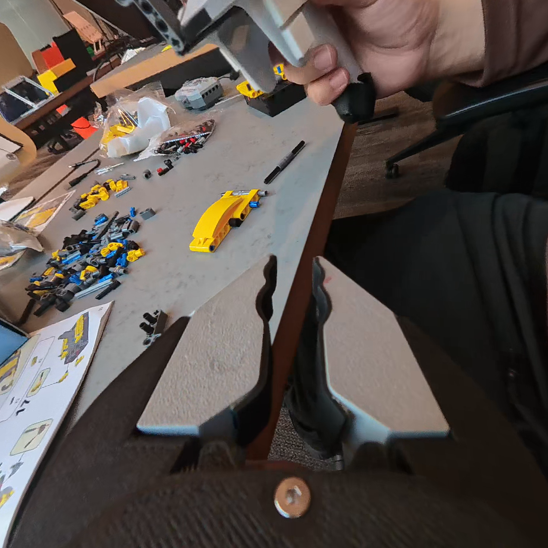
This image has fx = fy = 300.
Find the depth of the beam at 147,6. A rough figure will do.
6 inches.
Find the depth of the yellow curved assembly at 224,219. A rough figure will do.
11 inches.
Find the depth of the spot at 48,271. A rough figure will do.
14 inches.
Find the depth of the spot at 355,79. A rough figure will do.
10 inches.
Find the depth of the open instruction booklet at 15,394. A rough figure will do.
9 inches.
